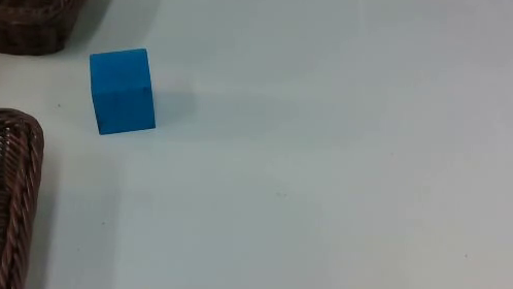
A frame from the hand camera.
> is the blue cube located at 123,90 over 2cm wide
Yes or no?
yes
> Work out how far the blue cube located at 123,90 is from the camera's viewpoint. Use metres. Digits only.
0.500
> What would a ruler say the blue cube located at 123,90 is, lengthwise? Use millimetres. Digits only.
68
